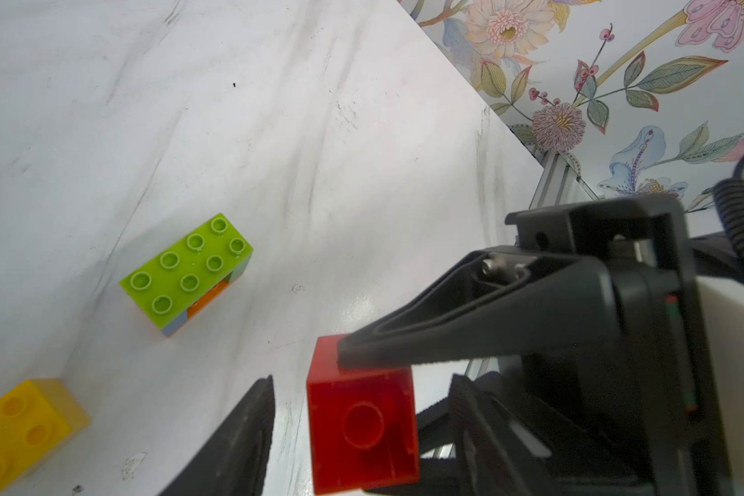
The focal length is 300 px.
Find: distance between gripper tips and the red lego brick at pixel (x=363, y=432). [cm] 1.2 centimeters.
